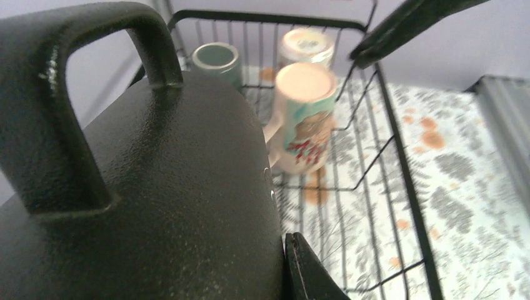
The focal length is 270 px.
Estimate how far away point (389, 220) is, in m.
0.391
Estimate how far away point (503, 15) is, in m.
0.503
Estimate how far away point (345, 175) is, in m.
0.436
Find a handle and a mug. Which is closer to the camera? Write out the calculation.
Handle: at (50, 170), depth: about 5.0 cm
Mug: at (297, 130), depth: about 34.0 cm
Compare the depths: 5.0 < 34.0
Closer to the camera: handle
